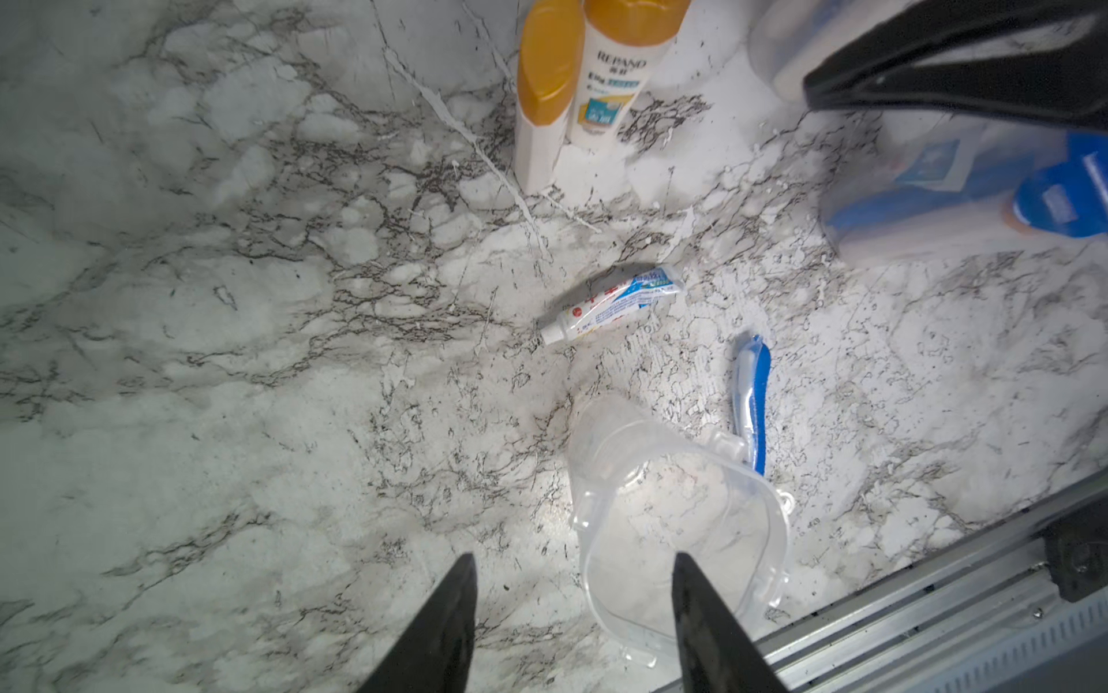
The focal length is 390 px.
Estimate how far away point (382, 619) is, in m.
0.263
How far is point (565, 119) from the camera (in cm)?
17.0
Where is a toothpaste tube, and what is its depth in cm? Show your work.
Position in the image: (644, 290)
Edges: (540, 336), (676, 275)
Apparent size = sqrt((676 - 540)^2 + (336 - 275)^2) = 149 px
Actual size: about 9.8 cm
Depth = focal length * actual size / apparent size = 390 * 9.8 / 149 = 25.7 cm
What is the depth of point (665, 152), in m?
0.265
